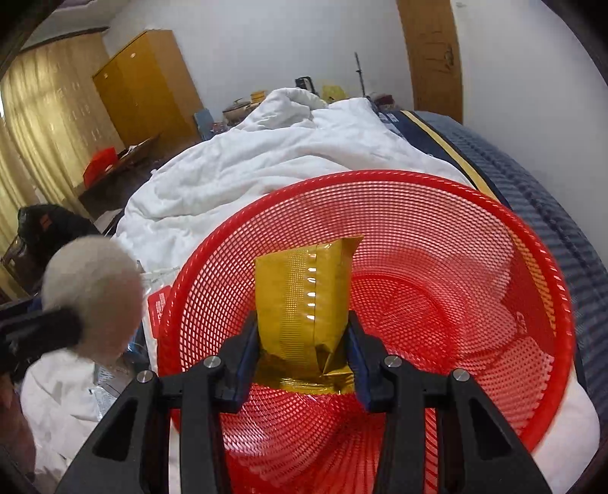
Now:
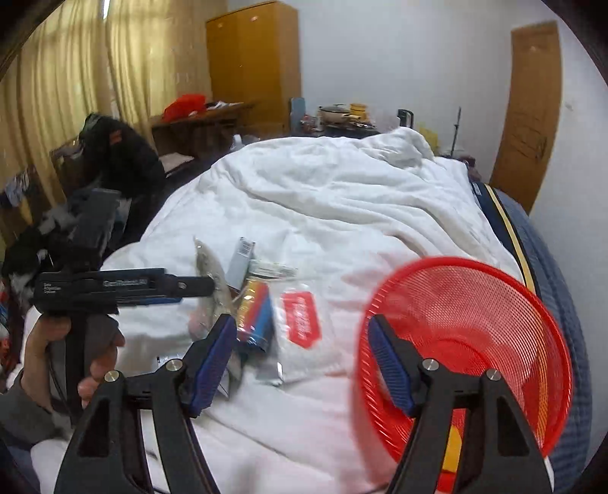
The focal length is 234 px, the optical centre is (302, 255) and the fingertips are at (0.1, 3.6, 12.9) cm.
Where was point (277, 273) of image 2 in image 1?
[153, 280]
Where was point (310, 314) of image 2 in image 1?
[165, 305]
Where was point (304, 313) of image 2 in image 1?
[163, 306]
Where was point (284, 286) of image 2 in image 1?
[152, 289]
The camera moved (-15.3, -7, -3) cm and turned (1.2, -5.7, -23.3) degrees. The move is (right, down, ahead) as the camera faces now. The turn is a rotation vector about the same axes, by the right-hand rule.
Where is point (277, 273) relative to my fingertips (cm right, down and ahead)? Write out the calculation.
In image 1: (153, 280)
Lens distortion: too large to triangulate
Depth by eye ≈ 35.8 cm
Right of the camera = (x - centre x) · depth / focal length = (277 - 302) · 35.8 / 234 = -3.8 cm
Down from the camera = (y - centre y) · depth / focal length = (273 - 255) · 35.8 / 234 = 2.8 cm
From the fingertips = (right, down, depth) - fingertips = (-3.8, 2.8, 35.8) - (0.1, 3.6, 12.9) = (-3.9, -0.8, 22.9) cm
Would the fingertips close on that exact spot? no
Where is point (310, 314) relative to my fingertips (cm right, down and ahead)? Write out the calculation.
In image 1: (165, 305)
Lens distortion: too large to triangulate
Depth by eye ≈ 28.5 cm
Right of the camera = (x - centre x) · depth / focal length = (310 - 302) · 28.5 / 234 = 1.0 cm
Down from the camera = (y - centre y) · depth / focal length = (314 - 255) · 28.5 / 234 = 7.2 cm
From the fingertips = (right, down, depth) - fingertips = (1.0, 7.2, 28.5) - (0.1, 3.6, 12.9) = (0.9, 3.6, 15.6) cm
Would the fingertips close on that exact spot? no
